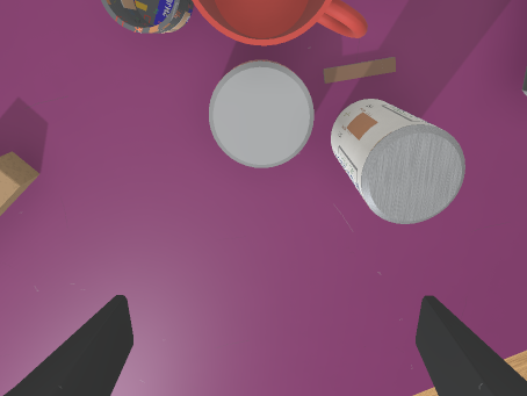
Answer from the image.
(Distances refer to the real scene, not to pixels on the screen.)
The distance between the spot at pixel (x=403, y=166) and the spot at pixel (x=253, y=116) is 5 inches.
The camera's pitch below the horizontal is 68°.
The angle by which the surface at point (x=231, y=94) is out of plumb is 90°.
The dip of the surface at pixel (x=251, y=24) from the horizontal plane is 0°.
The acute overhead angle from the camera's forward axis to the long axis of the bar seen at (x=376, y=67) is 81°.
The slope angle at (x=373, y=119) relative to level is 90°.
